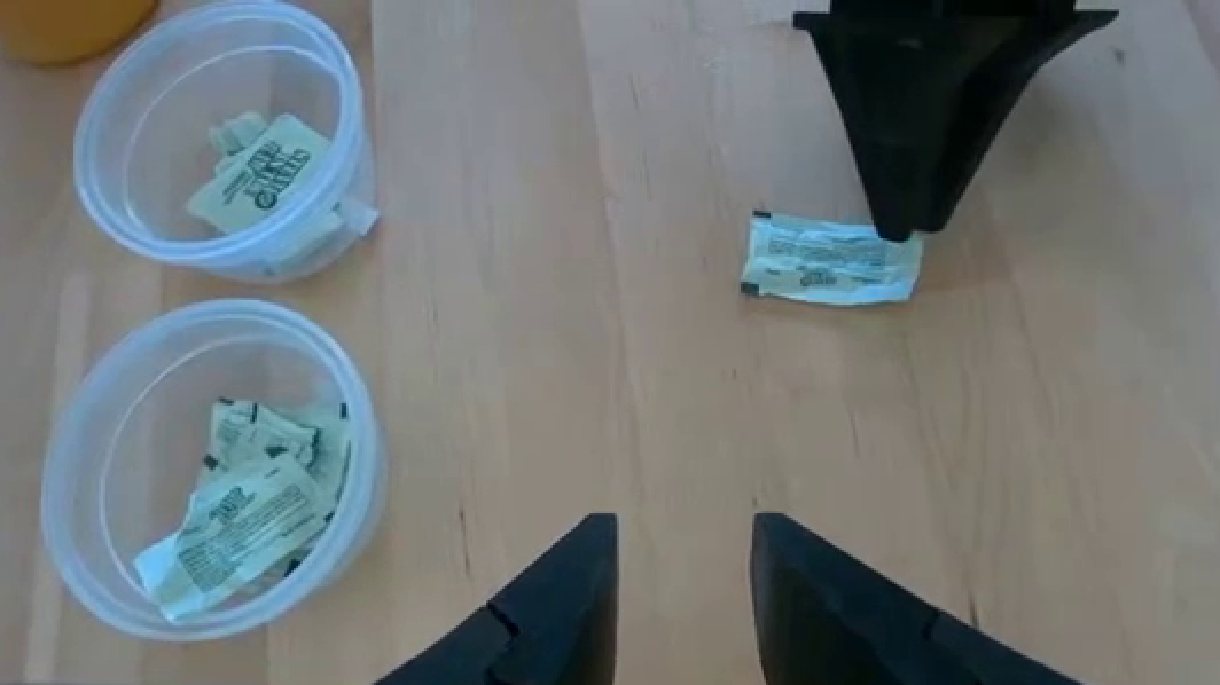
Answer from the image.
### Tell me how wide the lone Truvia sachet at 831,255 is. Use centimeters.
Something like 3 cm.

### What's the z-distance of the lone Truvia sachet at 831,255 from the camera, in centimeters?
27 cm from the camera.

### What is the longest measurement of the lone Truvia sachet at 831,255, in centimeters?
About 6 cm, I think.

